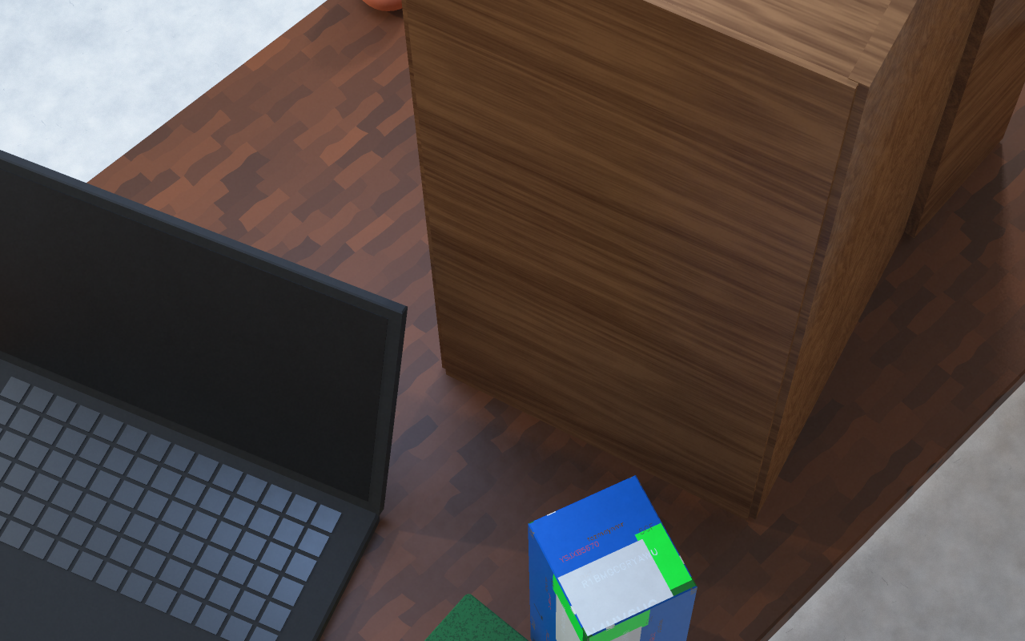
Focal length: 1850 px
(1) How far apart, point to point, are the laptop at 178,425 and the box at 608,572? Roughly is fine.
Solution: 0.4 m
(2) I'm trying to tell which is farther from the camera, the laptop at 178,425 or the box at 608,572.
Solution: the laptop
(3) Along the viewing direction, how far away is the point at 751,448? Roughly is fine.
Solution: 1.2 m
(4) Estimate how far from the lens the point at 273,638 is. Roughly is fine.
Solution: 1.2 m
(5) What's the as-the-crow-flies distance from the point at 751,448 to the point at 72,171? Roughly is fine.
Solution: 1.4 m
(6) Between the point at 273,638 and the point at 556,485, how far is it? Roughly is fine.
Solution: 0.2 m
